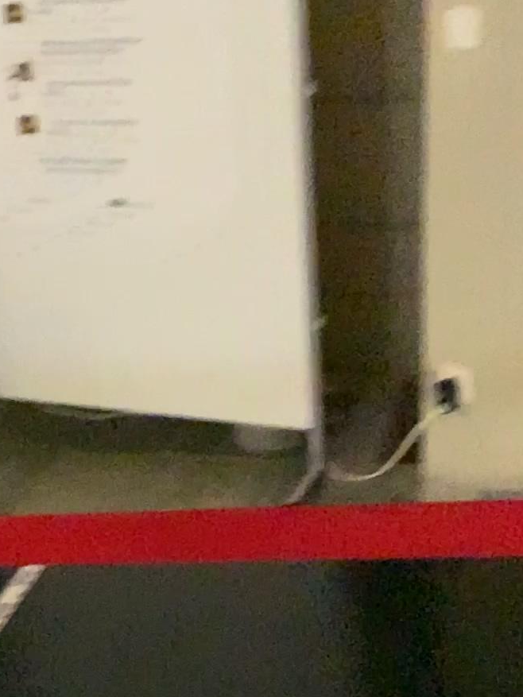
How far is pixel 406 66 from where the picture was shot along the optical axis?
110 inches

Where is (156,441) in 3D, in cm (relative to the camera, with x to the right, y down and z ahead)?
(-31, 27, 364)

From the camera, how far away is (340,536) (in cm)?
88

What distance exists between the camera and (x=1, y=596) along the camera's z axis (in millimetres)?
2793

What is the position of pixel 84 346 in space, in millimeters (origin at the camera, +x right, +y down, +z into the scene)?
(-500, -7, 3546)

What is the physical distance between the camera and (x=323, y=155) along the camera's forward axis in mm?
3886

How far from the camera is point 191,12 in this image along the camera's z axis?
3.08 meters

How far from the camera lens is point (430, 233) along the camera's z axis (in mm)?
2846

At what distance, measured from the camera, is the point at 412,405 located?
3.02 m

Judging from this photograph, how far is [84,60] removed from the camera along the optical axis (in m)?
3.22

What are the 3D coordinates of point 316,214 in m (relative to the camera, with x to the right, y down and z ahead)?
(0.17, -0.41, 3.93)

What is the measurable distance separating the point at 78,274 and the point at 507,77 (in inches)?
51.5

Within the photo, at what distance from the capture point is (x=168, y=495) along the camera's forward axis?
3.35 metres
